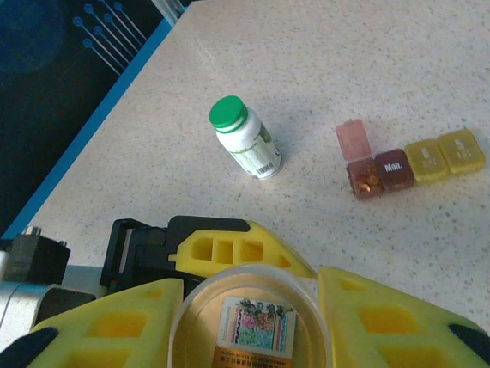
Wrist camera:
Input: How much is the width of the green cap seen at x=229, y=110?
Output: About 3.8 cm.
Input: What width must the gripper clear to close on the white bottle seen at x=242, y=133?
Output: Just about 4.6 cm.
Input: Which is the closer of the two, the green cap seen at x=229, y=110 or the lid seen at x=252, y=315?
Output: The lid.
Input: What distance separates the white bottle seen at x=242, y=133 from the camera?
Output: 34.9 cm or so.
